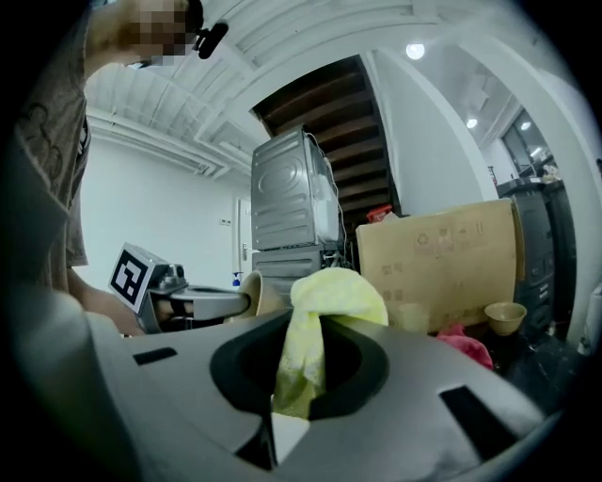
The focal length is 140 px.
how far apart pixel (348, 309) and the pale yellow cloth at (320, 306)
~22 mm
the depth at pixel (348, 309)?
~92 mm
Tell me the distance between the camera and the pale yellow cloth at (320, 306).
~88 mm
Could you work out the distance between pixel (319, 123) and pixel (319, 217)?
~1277 mm
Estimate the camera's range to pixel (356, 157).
~1481 mm
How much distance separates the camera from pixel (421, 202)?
~1042 mm
